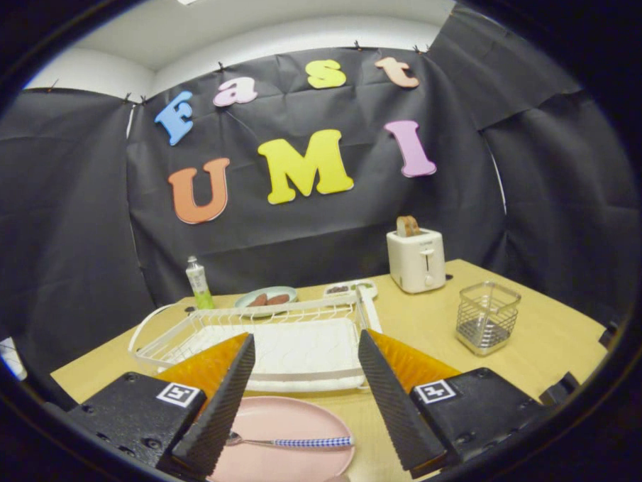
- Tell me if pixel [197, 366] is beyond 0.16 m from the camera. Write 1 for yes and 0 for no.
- 0
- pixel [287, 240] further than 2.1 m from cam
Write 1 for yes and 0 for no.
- 0
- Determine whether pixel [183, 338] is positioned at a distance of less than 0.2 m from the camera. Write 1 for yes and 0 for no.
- 0
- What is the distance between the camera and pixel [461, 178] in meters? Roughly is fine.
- 0.85 m
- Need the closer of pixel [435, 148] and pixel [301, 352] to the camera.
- pixel [301, 352]
